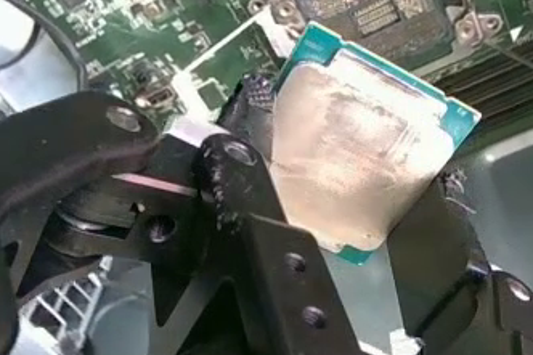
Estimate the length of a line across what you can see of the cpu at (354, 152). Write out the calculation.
True size ~ 4.0 cm
Edges: (273, 108), (422, 190)
Size in the image = sqrt((422 - 273)**2 + (190 - 108)**2) = 170 px
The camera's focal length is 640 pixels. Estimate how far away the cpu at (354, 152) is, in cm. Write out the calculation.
Depth = focal length * true size / size in the image = 640 * 4.0 / 170 = 15.1 cm
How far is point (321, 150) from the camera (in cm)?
14.5
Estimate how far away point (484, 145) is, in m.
0.332
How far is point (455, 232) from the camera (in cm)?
13.5
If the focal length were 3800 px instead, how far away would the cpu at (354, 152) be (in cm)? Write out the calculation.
Depth = focal length * true size / size in the image = 3800 * 4.0 / 170 = 89.4 cm
